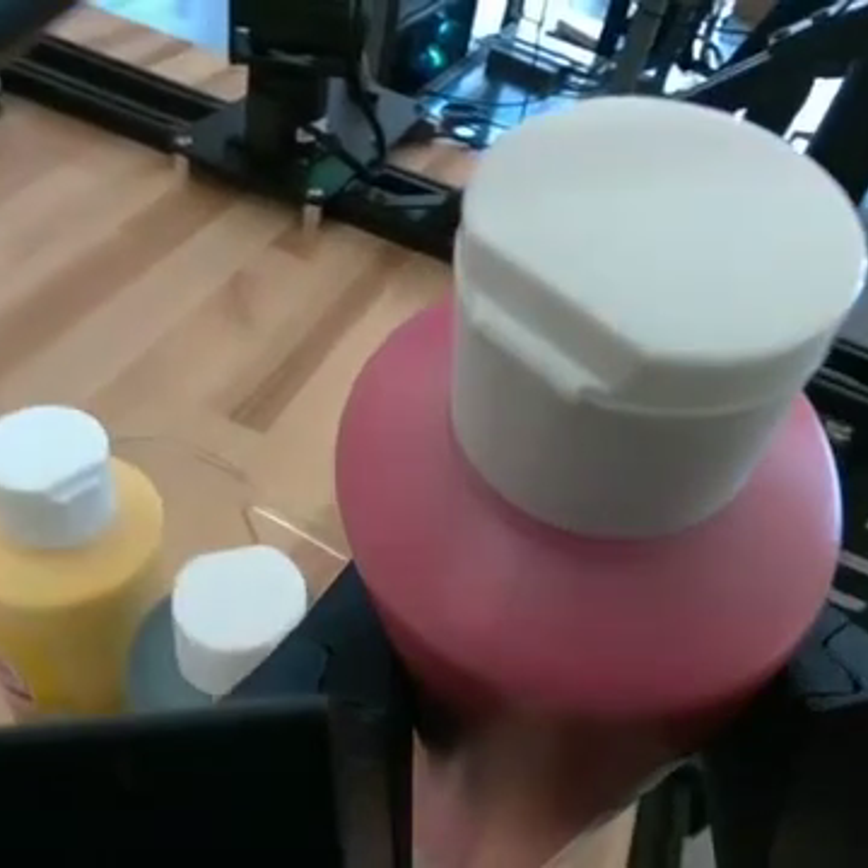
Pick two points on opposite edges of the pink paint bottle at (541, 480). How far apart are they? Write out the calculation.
Physical size ≈ 5.2 cm
Edges: (339, 461), (838, 508)
Apparent size = √((838 - 339)² + (508 - 461)²) = 501 px
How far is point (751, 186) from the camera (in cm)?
6.3
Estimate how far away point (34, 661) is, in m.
0.199
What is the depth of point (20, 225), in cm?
49.7
